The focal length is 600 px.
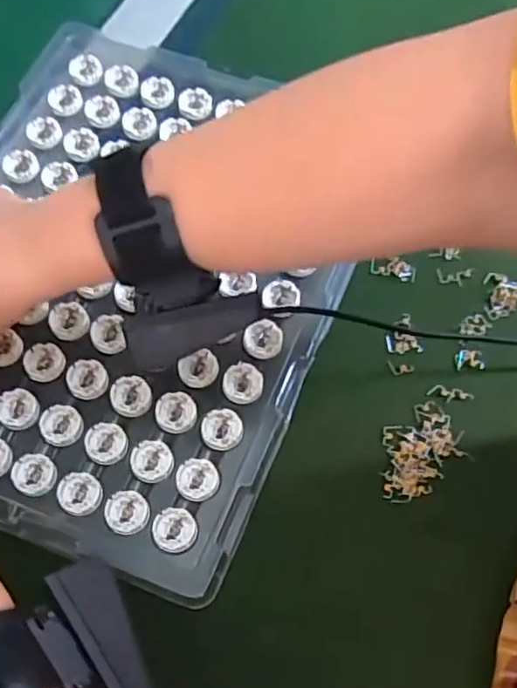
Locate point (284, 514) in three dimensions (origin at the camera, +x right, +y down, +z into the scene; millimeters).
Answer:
(15, 101, 330)

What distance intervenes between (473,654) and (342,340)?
0.641ft

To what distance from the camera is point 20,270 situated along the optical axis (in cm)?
28.9

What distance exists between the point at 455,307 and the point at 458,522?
0.461 feet

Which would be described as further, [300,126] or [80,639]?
[300,126]

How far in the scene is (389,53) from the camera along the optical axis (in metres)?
0.26

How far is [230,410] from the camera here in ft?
1.11

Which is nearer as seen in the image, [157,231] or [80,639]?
[80,639]

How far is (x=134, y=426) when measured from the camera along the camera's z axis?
1.103 feet

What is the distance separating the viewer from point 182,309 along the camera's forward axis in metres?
0.30

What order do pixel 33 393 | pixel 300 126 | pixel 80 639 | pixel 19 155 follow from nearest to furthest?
pixel 80 639 → pixel 300 126 → pixel 33 393 → pixel 19 155

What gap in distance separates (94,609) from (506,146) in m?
0.24

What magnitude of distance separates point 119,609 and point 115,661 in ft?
0.07

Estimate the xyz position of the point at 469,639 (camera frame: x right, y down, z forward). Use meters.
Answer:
(0.114, 0.161, 0.298)

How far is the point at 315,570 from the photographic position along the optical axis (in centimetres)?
32.0

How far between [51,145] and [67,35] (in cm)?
10.1

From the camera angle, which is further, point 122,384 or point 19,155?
point 19,155

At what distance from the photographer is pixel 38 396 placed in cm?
34.1

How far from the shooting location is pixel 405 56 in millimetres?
255

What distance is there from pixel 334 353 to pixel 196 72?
0.800 ft

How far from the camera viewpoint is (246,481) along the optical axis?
12.30 inches

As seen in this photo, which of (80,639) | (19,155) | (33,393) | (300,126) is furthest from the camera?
(19,155)

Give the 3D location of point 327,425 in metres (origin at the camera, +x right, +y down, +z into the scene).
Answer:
(0.040, 0.051, 0.345)
